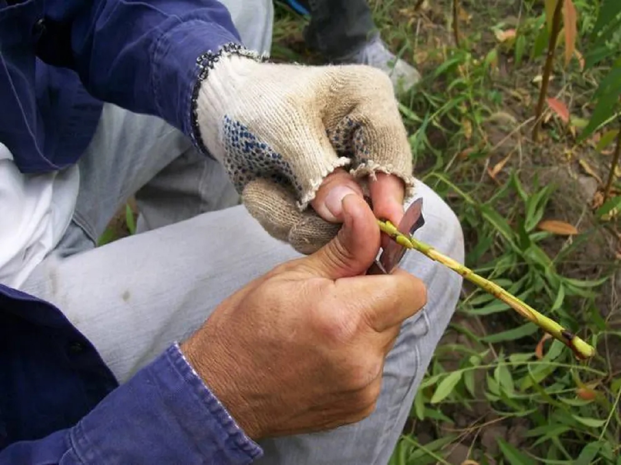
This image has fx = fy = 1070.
Prompt: Which is the closer of the two, the surface at x=328, y=35 or the stem at x=493, y=290? Use a full sentence.
Response: Measured from the camera, the closer of the surface at x=328, y=35 and the stem at x=493, y=290 is the stem at x=493, y=290.

Prompt: Looking at this photo, what's the depth of the white knit glove at x=297, y=135 in meters? Use a full sentence.
Response: Looking through the camera, the white knit glove at x=297, y=135 is about 0.697 m away.

Prompt: Estimate the real-world distance between the leaf at x=512, y=333 and the stem at x=493, y=290. (Unit: meters) Use a full sentence.
Response: A straight line from the leaf at x=512, y=333 to the stem at x=493, y=290 would be 0.377 m long.

